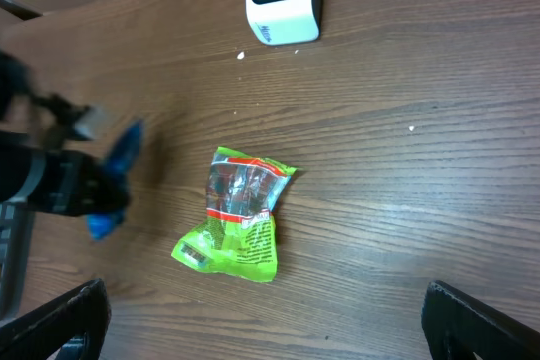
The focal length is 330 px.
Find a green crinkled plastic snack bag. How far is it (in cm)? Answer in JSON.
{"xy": [228, 246], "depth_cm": 40.3}
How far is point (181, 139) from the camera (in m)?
0.52
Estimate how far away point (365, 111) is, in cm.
39.7
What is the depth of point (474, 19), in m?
0.36
